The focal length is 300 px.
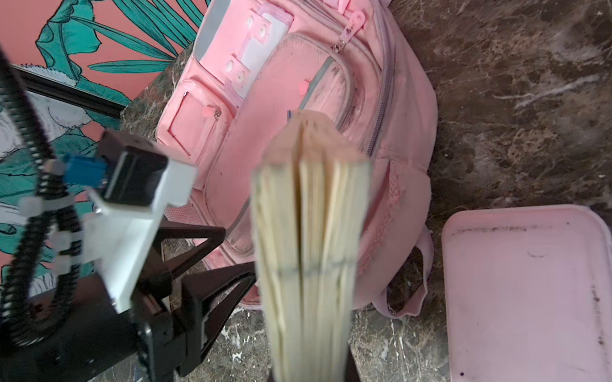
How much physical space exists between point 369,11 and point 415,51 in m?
0.056

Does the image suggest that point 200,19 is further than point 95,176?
Yes

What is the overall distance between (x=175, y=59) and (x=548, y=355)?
72.5 centimetres

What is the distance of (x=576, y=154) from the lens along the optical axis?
0.648ft

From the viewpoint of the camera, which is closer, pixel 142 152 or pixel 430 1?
pixel 142 152

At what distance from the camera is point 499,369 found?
0.604 feet

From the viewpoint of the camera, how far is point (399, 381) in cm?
25.0

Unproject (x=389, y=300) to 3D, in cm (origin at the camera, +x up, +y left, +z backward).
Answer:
(-9.0, -7.4, -26.5)

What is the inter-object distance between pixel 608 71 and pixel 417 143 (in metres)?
0.125

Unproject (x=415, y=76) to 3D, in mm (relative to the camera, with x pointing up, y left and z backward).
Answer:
(89, -91, -245)

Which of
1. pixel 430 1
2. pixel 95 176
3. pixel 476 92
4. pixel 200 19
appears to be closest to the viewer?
pixel 95 176

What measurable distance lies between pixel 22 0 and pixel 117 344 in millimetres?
673

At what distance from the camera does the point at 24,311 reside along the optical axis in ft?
0.468

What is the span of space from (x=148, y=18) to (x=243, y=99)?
38.2 centimetres

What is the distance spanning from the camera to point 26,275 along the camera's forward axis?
13.8 centimetres

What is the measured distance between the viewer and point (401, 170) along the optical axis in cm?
22.0

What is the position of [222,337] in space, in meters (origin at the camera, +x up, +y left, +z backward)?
(-0.180, 0.109, -0.402)

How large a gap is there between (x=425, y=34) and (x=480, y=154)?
0.123 meters

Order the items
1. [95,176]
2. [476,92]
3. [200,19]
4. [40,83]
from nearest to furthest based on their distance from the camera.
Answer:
[95,176] < [476,92] < [200,19] < [40,83]

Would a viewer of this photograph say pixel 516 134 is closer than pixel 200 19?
Yes

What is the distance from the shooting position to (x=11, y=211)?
25.35 inches

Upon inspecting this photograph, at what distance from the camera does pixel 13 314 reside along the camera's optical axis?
0.458 feet

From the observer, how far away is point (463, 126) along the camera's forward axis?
0.246 meters
